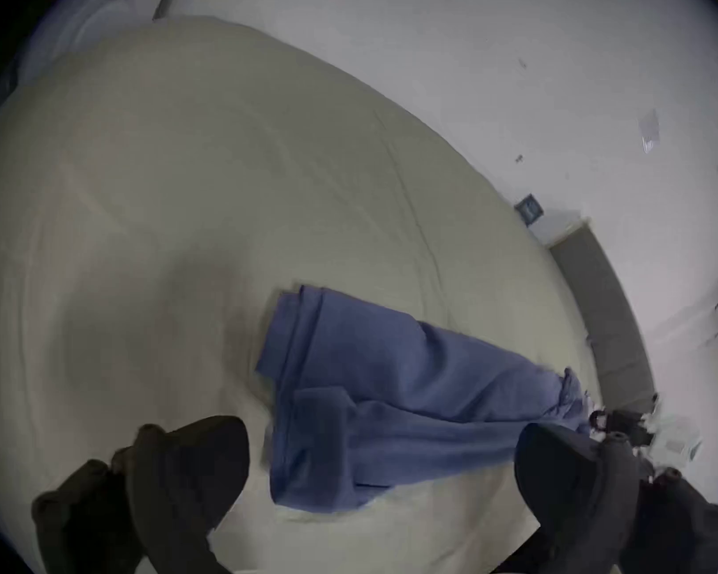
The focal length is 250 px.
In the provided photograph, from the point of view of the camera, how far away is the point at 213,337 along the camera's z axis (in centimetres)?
11.9

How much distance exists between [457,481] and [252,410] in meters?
0.175

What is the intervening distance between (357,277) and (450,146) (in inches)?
33.66

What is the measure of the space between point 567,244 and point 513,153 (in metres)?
0.632

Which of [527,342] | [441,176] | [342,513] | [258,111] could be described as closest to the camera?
[342,513]

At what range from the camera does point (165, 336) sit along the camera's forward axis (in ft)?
0.340

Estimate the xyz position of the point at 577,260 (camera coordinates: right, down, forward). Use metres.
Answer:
(1.149, -0.173, 0.989)

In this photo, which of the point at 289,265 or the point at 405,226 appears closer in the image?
the point at 289,265

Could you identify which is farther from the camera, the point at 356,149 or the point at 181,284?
the point at 356,149

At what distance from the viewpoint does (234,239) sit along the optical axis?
152mm

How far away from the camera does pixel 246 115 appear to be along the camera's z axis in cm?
21.9

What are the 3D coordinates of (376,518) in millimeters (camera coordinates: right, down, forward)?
(7, 144, 111)

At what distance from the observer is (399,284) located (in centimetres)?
22.3

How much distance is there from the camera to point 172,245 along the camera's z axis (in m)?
0.125

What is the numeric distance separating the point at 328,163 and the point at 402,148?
0.784 ft

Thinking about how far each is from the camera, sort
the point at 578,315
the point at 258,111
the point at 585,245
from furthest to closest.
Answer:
the point at 585,245
the point at 578,315
the point at 258,111

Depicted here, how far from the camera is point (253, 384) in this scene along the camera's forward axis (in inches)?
4.72

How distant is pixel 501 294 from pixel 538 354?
155 mm

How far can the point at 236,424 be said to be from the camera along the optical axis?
0.252 feet

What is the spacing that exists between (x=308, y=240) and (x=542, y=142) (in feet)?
3.900

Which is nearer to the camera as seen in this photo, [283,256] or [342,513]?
[342,513]

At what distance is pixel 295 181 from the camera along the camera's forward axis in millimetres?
211

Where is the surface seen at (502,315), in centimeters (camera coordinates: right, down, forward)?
(22.0, 4.1, 34.0)
